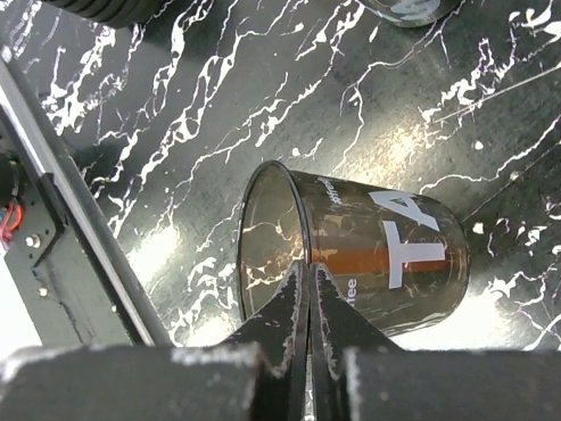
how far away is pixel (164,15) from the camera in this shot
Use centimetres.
40.0 centimetres
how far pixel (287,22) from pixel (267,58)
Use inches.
1.2 inches
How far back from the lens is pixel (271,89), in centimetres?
33.8 centimetres
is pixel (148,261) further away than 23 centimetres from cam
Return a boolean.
True
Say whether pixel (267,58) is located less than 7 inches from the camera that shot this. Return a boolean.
False
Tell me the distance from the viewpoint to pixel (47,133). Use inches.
19.7 inches
